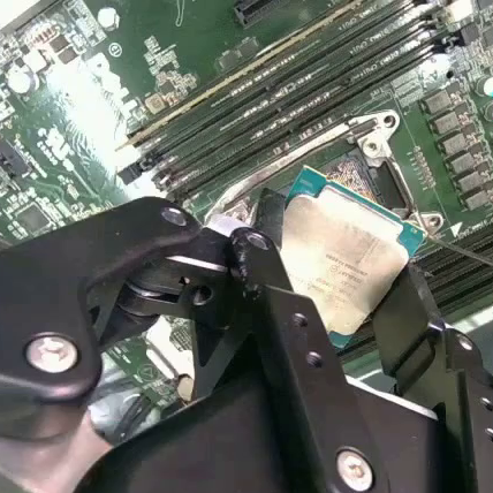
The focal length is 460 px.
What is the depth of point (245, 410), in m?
0.071
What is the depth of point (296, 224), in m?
0.138
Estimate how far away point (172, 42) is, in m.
0.189
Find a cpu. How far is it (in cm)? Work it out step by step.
Location: (344, 260)
Edges: (282, 214), (386, 292)
Apparent span = sqrt((386 - 282)^2 + (292 - 214)^2) = 130 px
Real span ≈ 4.3 cm
Depth = focal length * real span / apparent span = 460 * 4.3 / 130 = 15.2 cm
